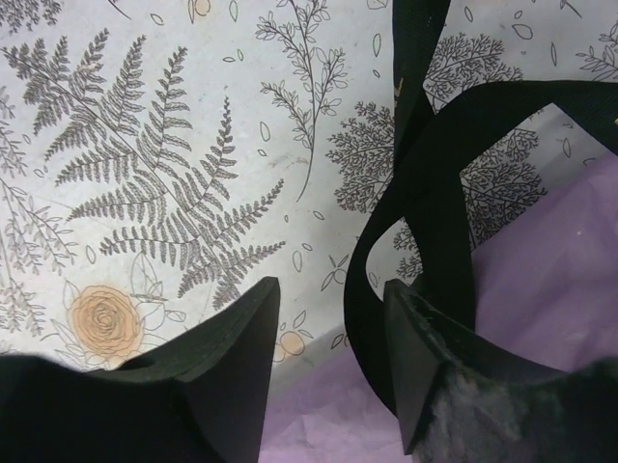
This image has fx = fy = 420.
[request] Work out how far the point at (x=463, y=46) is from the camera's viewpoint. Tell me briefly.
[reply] About 16.3 centimeters.
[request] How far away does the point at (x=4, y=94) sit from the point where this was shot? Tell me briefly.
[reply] 20.6 centimeters, roughly.
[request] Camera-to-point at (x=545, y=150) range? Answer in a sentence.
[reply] The depth is 16.4 centimeters.
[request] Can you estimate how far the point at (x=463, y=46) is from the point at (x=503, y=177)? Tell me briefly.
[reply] Around 5.5 centimeters.
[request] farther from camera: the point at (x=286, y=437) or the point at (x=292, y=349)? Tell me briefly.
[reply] The point at (x=292, y=349), by depth.
